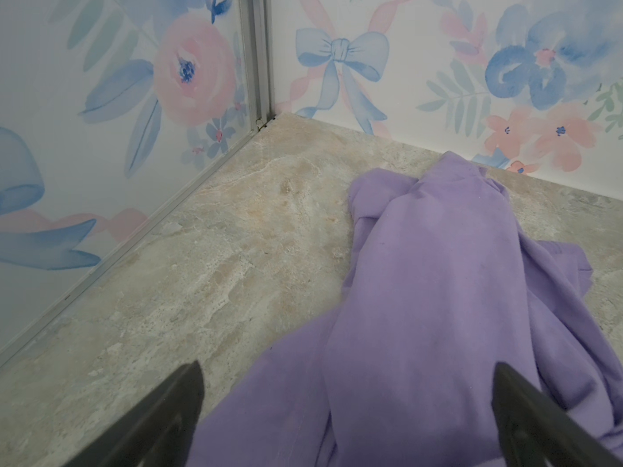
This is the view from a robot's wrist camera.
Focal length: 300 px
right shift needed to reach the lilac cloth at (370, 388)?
yes
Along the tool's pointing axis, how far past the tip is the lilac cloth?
approximately 4.3 centimetres
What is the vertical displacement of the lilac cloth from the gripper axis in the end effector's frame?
down: 6.7 centimetres
